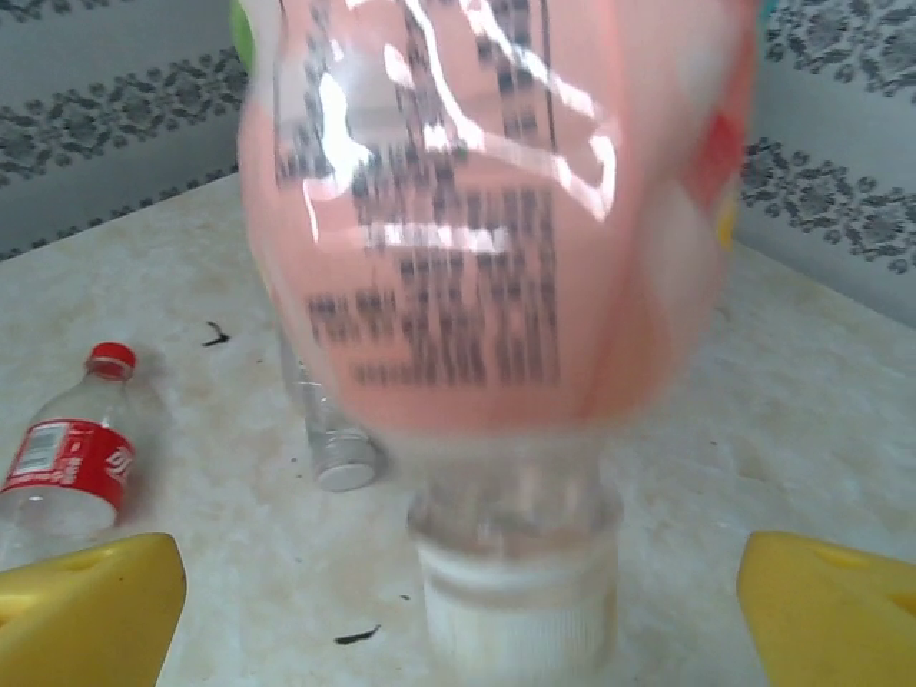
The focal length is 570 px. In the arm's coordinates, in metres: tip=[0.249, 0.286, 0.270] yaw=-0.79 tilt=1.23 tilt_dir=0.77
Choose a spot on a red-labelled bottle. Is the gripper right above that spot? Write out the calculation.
Red-labelled bottle: at (65, 483)
Where the gripper would land: below the picture
Offset right in the picture ≈ -0.221 m
Offset up in the picture ≈ 0.130 m
Picture right, in the arm's axes = (cos(yaw), sin(yaw)) = (cos(-0.79), sin(-0.79)) = (0.704, -0.710)
Picture up, in the arm's axes = (-sin(yaw), cos(yaw)) = (0.710, 0.704)
Move = offset right · picture right + offset up · picture up = -0.221 · (0.704, -0.710) + 0.130 · (0.710, 0.704) = (-0.063, 0.248) m
Goal = tip + move = (0.249, 0.286) + (-0.063, 0.248) = (0.186, 0.534) m
Distance to move = √((-0.063)² + 0.248²) = 0.256 m
Lined up (within 0.02 m)? 0.256 ≥ 0.02, so no
